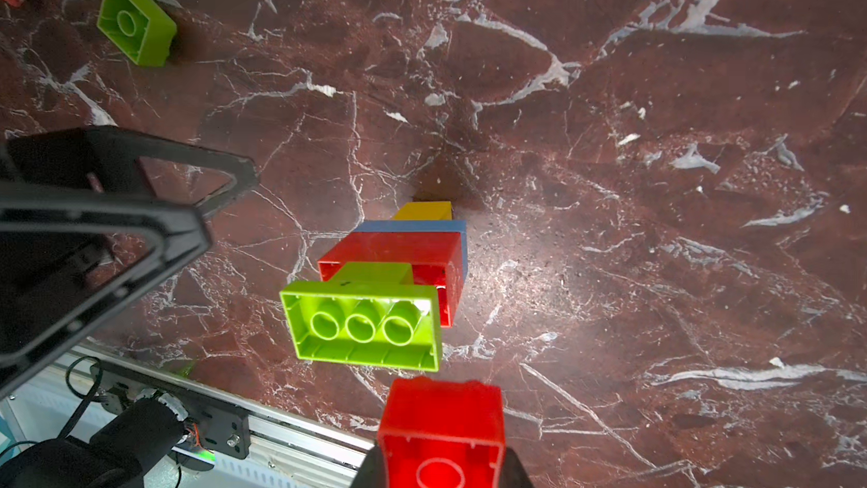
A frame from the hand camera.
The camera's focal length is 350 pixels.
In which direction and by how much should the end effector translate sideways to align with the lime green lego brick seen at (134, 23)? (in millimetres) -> left: 205 millimetres
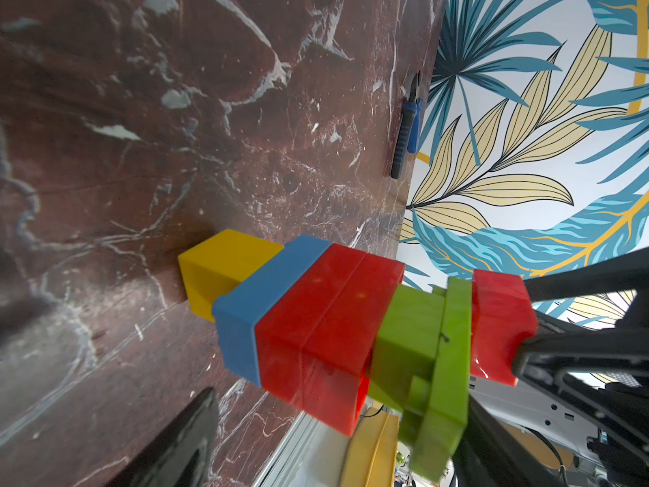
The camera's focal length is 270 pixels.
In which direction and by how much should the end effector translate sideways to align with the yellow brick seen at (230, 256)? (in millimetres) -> left: 48 millimetres
